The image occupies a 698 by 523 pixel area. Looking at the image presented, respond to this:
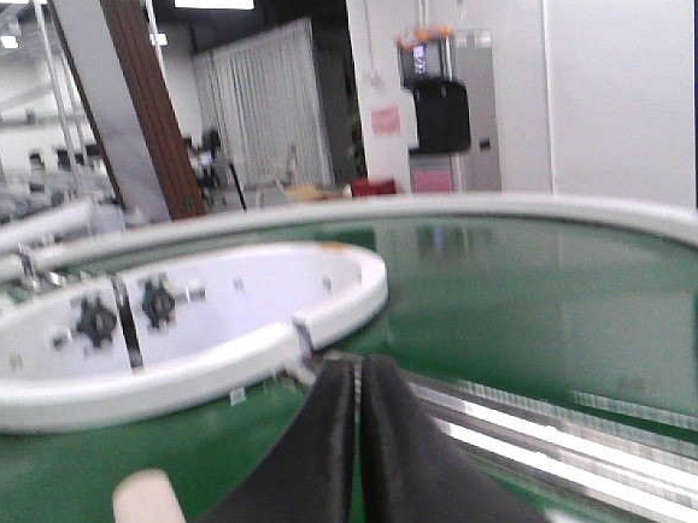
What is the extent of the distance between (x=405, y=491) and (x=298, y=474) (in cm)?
1.5

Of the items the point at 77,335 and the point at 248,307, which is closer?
the point at 77,335

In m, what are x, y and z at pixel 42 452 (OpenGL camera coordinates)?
(-0.297, -0.186, -0.587)

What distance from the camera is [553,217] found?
1.332m

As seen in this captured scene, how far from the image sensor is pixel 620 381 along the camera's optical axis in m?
0.571

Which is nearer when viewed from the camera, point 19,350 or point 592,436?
point 592,436

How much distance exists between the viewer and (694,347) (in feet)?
2.010

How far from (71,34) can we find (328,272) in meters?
1.628

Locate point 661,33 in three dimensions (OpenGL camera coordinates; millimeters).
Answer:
(1602, 1175, -3048)

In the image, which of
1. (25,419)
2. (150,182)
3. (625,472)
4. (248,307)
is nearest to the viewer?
(625,472)

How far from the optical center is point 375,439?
0.094 meters

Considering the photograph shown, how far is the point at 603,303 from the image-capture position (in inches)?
30.42

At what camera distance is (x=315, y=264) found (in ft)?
3.663

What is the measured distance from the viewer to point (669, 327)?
0.670m

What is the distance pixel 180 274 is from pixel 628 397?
0.851m

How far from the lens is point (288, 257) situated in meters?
1.153

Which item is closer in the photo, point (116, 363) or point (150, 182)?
point (116, 363)

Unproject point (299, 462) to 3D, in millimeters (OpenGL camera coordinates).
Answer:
(-7, -29, -87)

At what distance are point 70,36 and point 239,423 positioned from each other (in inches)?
80.26

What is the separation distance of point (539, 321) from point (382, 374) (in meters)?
0.666

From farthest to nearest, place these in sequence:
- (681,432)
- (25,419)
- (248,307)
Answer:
(248,307)
(25,419)
(681,432)

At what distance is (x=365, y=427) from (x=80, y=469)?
1.743ft

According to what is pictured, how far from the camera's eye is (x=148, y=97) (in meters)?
1.990
